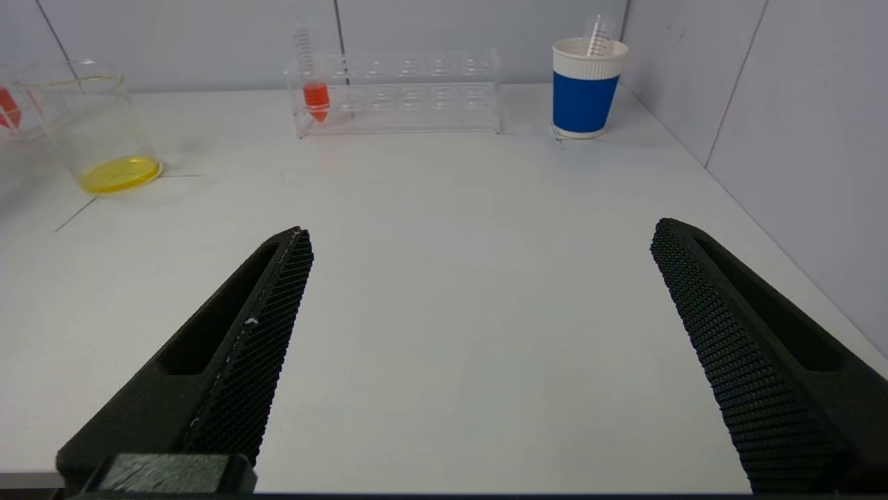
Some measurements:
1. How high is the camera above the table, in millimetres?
approximately 215 mm
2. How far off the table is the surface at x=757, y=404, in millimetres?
approximately 142 mm
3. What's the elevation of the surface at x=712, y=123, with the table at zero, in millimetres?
approximately 41 mm
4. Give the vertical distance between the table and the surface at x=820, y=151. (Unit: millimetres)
approximately 75 mm
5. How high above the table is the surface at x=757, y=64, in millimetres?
approximately 104 mm
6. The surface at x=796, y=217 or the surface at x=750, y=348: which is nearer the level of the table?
the surface at x=796, y=217
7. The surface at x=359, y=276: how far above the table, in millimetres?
approximately 0 mm
